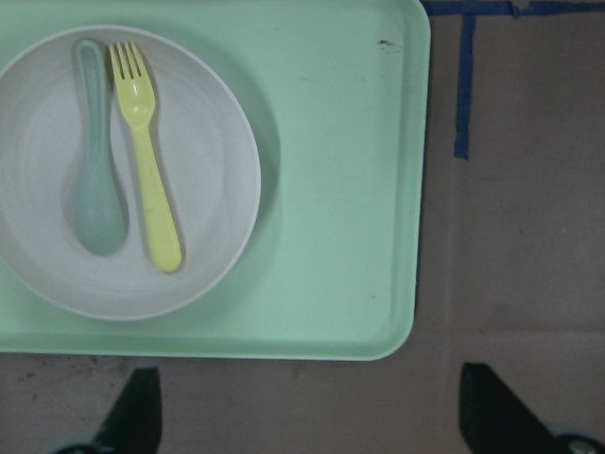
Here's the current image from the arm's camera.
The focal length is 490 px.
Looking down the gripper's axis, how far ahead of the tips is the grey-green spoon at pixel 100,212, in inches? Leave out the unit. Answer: 7.9
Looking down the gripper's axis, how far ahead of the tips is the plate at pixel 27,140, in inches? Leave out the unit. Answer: 7.7
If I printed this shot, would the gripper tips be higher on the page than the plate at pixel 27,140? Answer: no
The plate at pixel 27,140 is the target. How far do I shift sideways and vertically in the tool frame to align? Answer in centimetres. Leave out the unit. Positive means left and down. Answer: [+18.6, -8.2]
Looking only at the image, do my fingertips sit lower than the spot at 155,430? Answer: no
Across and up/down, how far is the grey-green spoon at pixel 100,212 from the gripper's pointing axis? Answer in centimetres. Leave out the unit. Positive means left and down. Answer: [+13.7, -3.0]
